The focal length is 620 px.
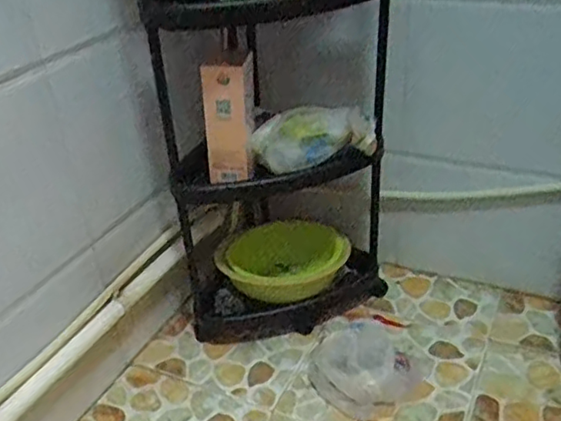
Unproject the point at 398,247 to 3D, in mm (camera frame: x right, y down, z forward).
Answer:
(237, 74, 1243)

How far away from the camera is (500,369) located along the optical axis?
1038 mm

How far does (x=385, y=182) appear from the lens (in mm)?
1164

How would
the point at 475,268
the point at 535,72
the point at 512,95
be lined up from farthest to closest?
the point at 475,268, the point at 512,95, the point at 535,72

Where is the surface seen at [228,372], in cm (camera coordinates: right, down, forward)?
(-9.3, 29.2, 110.9)

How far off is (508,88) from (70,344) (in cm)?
82.5

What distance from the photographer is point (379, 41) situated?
0.908 m

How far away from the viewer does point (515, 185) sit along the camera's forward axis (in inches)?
40.88

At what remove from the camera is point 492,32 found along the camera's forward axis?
0.893 meters

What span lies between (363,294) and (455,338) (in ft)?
0.705

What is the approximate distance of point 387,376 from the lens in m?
1.008

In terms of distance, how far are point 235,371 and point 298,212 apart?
1.050 feet

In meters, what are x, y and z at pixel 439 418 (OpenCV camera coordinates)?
(0.255, 0.335, 0.991)

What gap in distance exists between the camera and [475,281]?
3.884 ft

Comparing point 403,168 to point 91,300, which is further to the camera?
point 403,168

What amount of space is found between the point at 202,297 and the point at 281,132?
1.248ft

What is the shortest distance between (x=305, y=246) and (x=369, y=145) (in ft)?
0.851

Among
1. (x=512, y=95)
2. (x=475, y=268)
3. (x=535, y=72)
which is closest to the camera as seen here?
(x=535, y=72)

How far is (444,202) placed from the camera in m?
1.112

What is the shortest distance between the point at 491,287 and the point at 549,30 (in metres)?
0.543

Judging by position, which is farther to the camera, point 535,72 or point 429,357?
point 429,357

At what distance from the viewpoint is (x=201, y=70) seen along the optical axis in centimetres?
87.4

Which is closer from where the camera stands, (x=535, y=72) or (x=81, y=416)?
(x=535, y=72)
